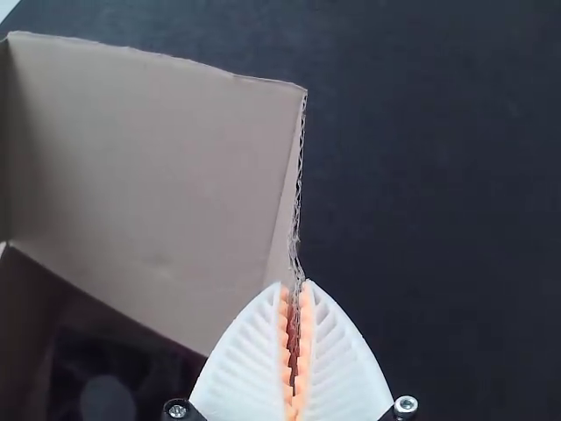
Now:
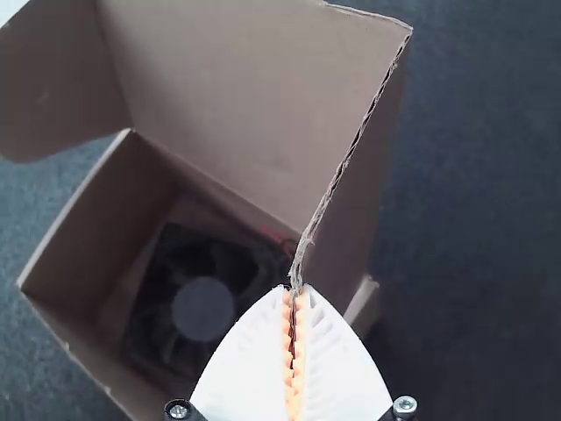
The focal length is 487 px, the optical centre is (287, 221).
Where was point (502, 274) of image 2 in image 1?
[412, 331]
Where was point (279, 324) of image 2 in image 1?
moved
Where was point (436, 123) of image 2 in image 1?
[326, 171]
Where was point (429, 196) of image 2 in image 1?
[323, 255]
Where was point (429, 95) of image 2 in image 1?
[319, 139]
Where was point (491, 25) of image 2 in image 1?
[389, 45]
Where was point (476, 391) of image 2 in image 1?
out of view
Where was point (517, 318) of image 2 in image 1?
[434, 375]
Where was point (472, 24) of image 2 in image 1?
[366, 47]
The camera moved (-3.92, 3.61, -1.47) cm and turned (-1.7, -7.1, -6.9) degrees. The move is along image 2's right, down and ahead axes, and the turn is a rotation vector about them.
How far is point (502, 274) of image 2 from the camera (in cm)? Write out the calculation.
In image 1: (412, 331)
Lens distortion: too large to triangulate
Estimated depth ~ 29.4 cm
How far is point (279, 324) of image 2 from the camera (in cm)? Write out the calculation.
In image 1: it moved, so can't triangulate
Estimated depth ~ 13.3 cm
